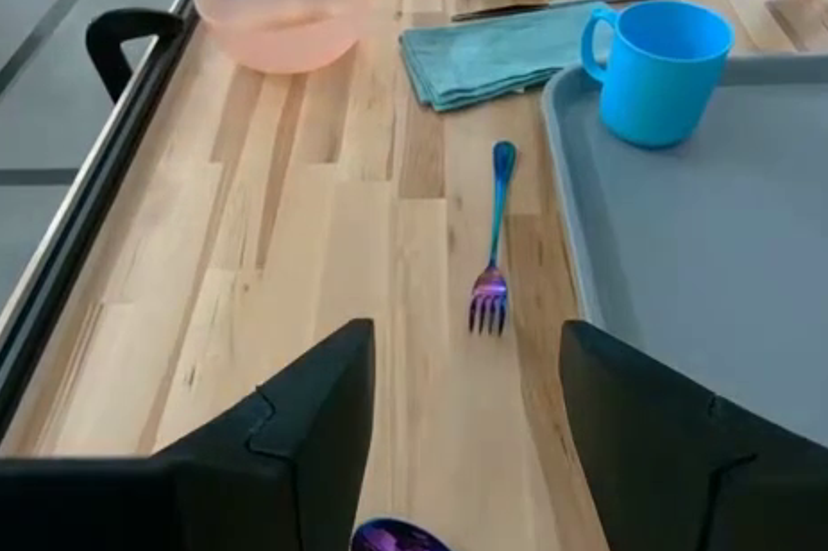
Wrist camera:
Would you agree or disagree with calling it a mistake to say the blue cup @ (x=673, y=42) is right of the gripper from the camera's view? Format: JSON -> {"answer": "disagree"}
If the gripper moved sideways into the handle @ (x=601, y=15), which side of the gripper, left or right, would trail behind the contact, as the camera sees it? Format: JSON -> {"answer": "left"}
Suppose a depth sensor's output is colored so far things are bright and near things are dark. Which of the spoon @ (x=378, y=534) or the blue cup @ (x=673, y=42) shows up brighter? Format: JSON -> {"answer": "the blue cup"}
Which of the handle @ (x=601, y=15) or the spoon @ (x=378, y=534) would a ball rolled straight from the camera at constant speed hit first, if aimed at each in turn? Format: JSON -> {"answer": "the spoon"}
Moving a pointer leftward across the image, is the spoon @ (x=378, y=534) reached after the handle @ (x=601, y=15)? Format: JSON -> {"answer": "yes"}
If a tape measure were stretched from the blue cup @ (x=673, y=42) to the spoon @ (x=378, y=534), which way would it unroll in the image, right or left? Format: JSON -> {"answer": "left"}
